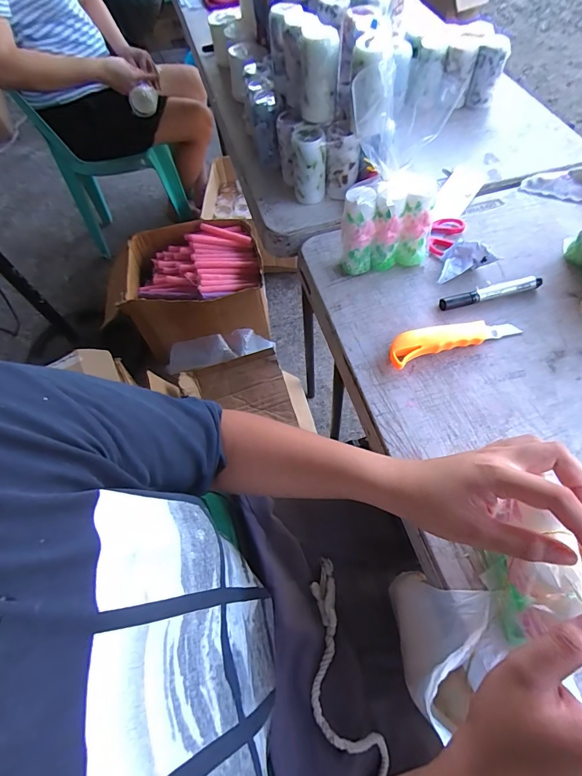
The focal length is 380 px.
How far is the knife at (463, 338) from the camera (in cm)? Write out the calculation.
Edge pixels: (389, 361), (511, 325)
Real span across the line of sight ≈ 15.6 cm
Apparent span = √((511 - 389)² + (361 - 325)²) = 127 px
Distance from the camera = focal length · real span / apparent span = 380 · 15.6 / 127 = 46.7 cm
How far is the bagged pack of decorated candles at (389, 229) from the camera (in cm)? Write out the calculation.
Edge pixels: (401, 171), (401, 266)
Real span across the line of sight ≈ 12.6 cm
Apparent span = 266 - 171 = 95 px
Distance from the camera = focal length · real span / apparent span = 380 · 12.6 / 95 = 50.4 cm
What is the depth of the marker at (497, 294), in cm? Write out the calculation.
Edge pixels: (439, 305), (542, 280)
Real span across the line of sight ≈ 14.0 cm
Apparent span = √((542 - 439)² + (305 - 280)²) = 106 px
Distance from the camera = focal length · real span / apparent span = 380 · 14.0 / 106 = 50.2 cm
